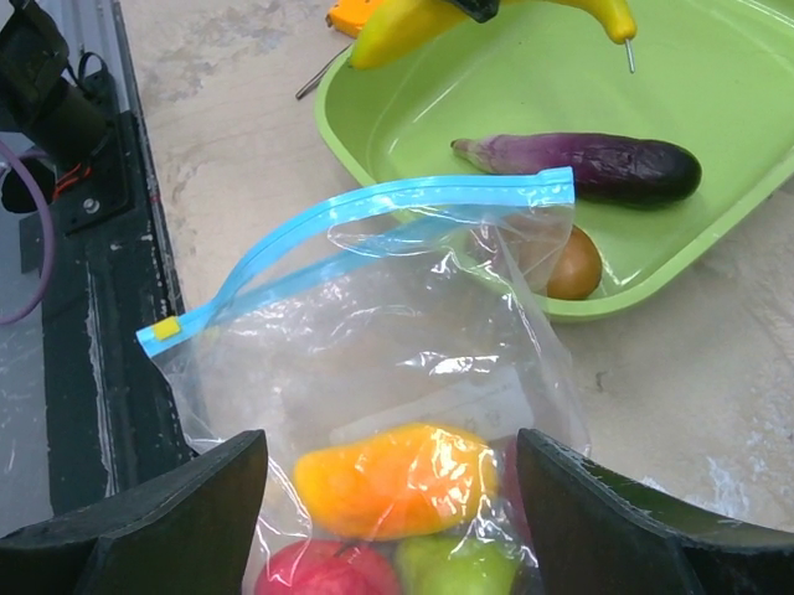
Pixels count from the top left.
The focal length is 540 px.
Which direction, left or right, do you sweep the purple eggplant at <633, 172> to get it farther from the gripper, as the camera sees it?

Right.

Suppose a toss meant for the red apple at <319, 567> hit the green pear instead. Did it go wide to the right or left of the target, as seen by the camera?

Right.

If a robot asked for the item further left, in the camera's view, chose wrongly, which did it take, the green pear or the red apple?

The green pear.

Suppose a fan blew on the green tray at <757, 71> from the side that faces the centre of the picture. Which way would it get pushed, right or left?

Right.

